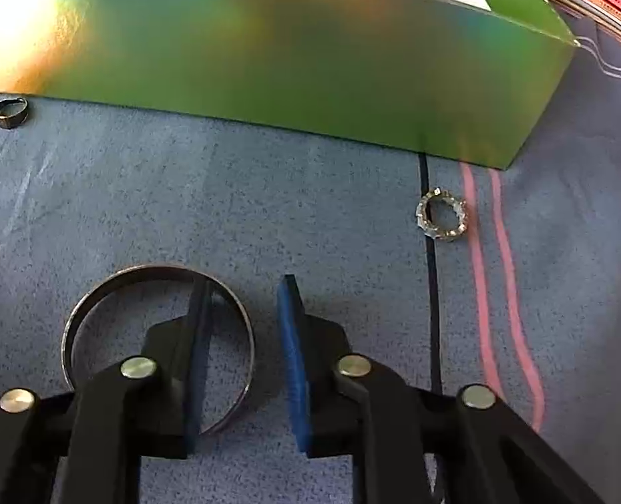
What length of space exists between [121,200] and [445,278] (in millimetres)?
125

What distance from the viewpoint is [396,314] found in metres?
0.14

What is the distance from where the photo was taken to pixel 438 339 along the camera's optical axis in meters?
0.14

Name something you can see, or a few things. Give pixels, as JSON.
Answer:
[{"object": "small sparkly ring", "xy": [442, 215]}, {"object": "big metal bangle", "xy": [90, 302]}]

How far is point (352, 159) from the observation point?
167 millimetres

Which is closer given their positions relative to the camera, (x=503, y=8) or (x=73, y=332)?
(x=73, y=332)

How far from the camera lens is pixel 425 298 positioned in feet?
0.47

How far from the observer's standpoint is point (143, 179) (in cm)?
14.9

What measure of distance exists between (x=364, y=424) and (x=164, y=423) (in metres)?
0.04

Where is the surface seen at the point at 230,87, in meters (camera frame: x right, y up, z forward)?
(-0.031, 0.064, 0.149)

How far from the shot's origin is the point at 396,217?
157 millimetres

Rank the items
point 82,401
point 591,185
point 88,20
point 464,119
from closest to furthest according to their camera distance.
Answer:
1. point 82,401
2. point 88,20
3. point 464,119
4. point 591,185

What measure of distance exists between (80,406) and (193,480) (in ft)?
0.18

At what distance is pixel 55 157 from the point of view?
14.8 centimetres

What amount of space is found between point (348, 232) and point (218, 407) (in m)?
0.08

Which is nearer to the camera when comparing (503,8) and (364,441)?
(364,441)

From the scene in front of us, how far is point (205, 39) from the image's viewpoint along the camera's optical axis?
0.13 metres

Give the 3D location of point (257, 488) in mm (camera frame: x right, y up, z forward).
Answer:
(-12, -69, 104)
